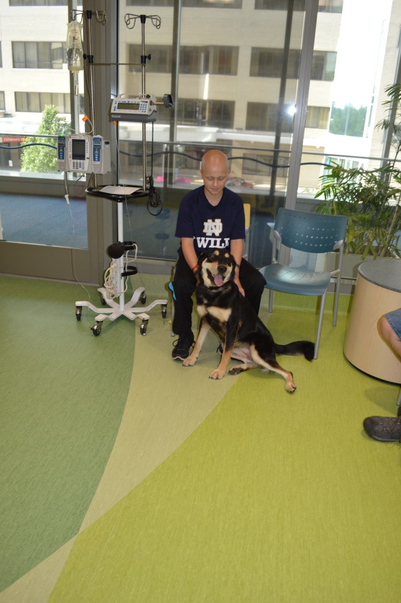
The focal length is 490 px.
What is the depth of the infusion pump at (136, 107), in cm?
349.6
